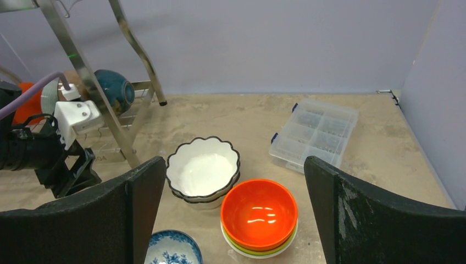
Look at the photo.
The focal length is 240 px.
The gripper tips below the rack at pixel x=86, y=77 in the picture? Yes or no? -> Yes.
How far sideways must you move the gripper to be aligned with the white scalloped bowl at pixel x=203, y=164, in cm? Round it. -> My estimate is 7 cm left.
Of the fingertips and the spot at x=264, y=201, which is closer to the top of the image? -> The fingertips are nearer the top of the image than the spot at x=264, y=201.
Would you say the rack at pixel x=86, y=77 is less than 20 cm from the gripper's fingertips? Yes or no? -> no
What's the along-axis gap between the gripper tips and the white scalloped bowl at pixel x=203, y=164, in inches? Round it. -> The white scalloped bowl at pixel x=203, y=164 is 7 in ahead.
